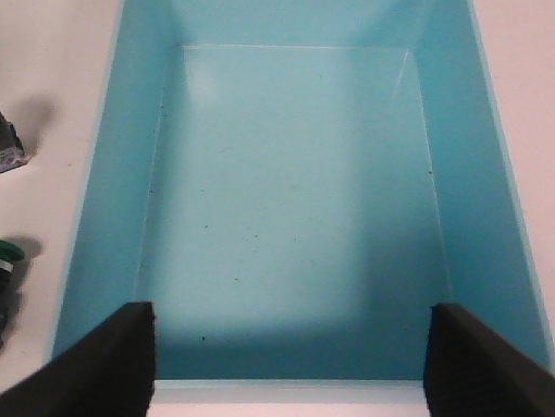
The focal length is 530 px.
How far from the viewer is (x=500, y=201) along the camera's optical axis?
0.987ft

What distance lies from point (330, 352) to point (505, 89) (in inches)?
10.82

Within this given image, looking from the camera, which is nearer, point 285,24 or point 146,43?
point 146,43

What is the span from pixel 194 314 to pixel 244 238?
6.3 cm

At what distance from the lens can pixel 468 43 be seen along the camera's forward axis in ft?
1.159

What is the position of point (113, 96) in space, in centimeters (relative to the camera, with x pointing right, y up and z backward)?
(-9.9, 6.8, -32.8)

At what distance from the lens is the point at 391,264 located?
14.79 inches

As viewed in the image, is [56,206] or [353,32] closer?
[56,206]

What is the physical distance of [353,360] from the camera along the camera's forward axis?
13.53 inches

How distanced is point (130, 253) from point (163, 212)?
4.6 cm

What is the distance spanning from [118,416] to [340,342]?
26.9cm

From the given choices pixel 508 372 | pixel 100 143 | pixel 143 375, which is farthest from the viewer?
pixel 100 143

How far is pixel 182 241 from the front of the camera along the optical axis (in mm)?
379

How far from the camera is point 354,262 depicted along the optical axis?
375 millimetres

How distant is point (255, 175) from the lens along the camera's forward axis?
40.6cm

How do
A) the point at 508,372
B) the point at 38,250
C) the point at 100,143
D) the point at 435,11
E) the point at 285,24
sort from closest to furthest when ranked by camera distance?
the point at 508,372 < the point at 100,143 < the point at 38,250 < the point at 435,11 < the point at 285,24

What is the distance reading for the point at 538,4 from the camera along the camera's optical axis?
19.90 inches

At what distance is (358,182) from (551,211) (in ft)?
0.481

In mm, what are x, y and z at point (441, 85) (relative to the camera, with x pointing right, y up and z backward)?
(123, 92, -401)

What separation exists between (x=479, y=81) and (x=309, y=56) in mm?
171

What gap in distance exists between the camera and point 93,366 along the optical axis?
8.5cm

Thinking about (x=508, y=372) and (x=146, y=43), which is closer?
(x=508, y=372)

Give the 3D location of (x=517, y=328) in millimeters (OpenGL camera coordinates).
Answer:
(126, -63, -279)
